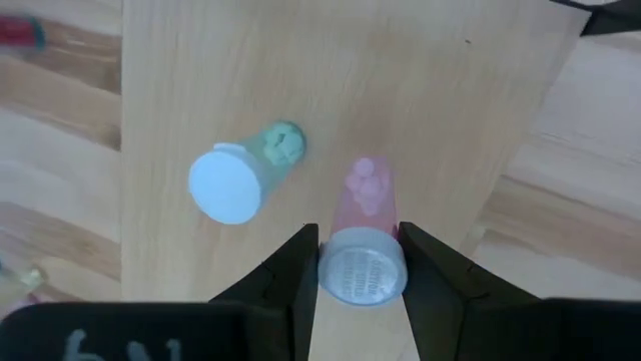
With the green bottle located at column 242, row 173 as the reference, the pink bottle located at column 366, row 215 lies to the right in the picture.
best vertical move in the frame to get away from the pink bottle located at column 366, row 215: down
